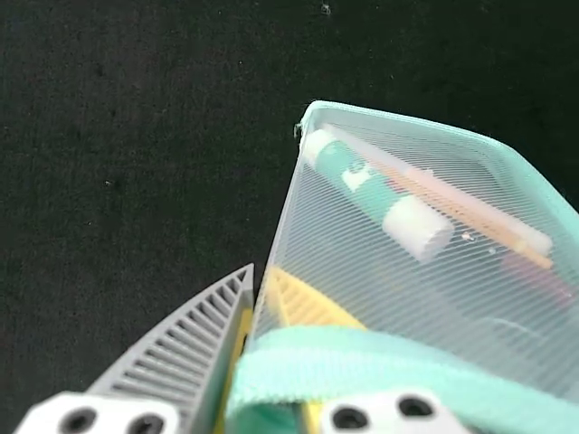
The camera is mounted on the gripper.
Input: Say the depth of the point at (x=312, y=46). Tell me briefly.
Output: Relative to the camera, the point at (x=312, y=46) sits at a depth of 25.2 cm.
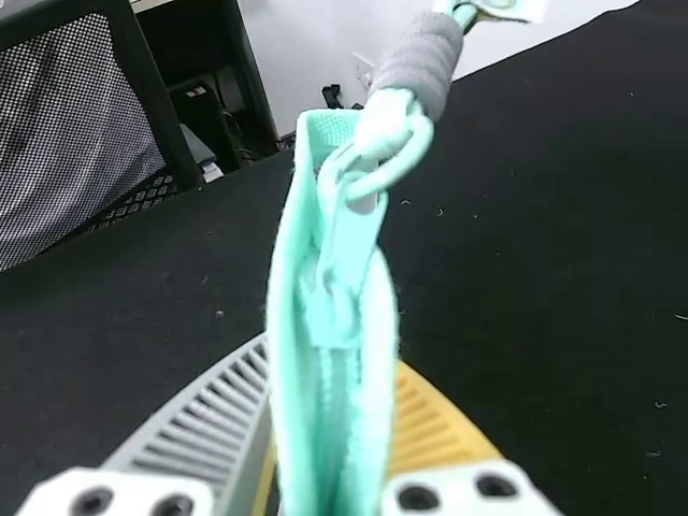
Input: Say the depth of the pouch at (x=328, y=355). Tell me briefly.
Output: Relative to the camera, the pouch at (x=328, y=355) sits at a depth of 9.9 cm.
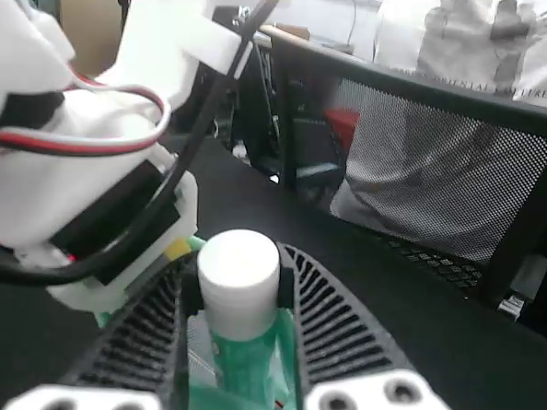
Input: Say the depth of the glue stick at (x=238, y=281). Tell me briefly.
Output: Relative to the camera, the glue stick at (x=238, y=281) sits at a depth of 11.5 cm.
